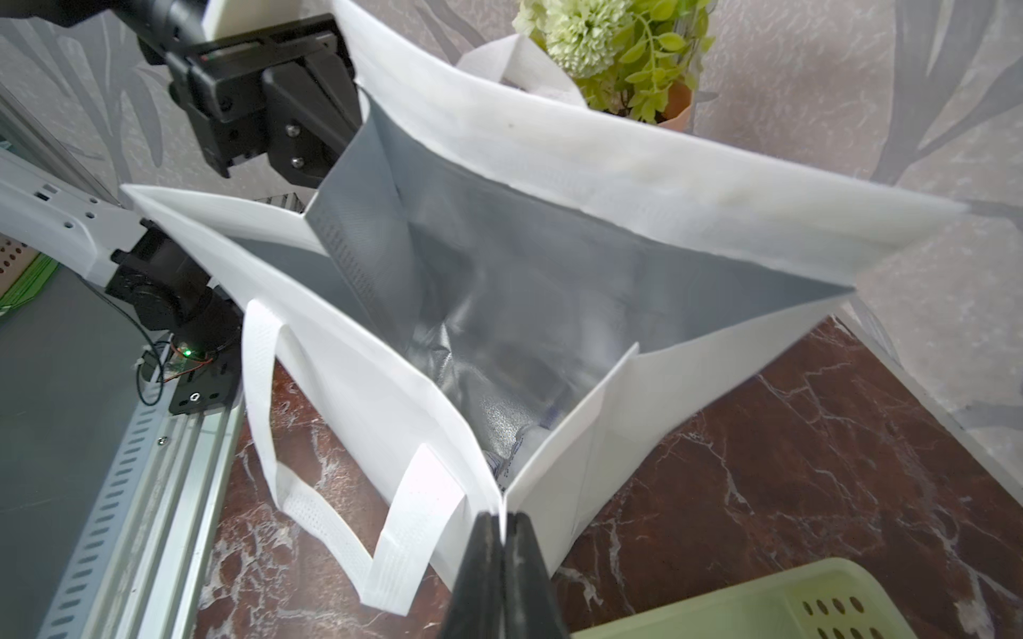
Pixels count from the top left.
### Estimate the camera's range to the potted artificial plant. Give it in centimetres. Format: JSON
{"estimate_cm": 27.7}

